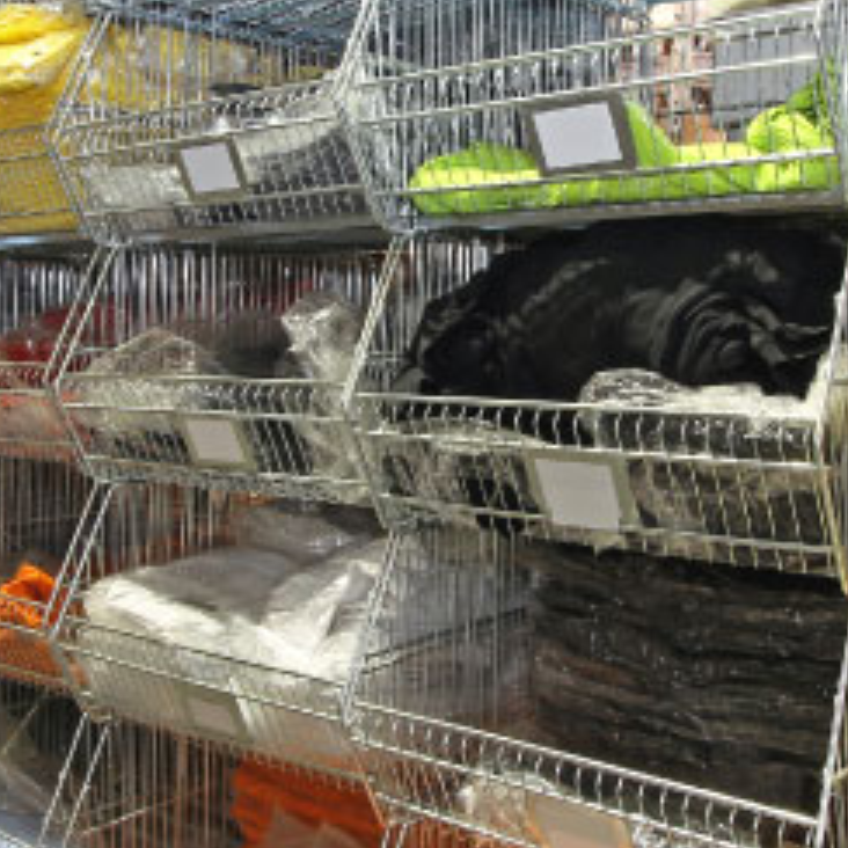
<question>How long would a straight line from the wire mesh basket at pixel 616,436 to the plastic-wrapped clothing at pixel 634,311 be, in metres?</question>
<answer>0.15 meters</answer>
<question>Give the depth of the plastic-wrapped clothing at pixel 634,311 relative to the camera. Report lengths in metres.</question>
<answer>1.76 meters</answer>
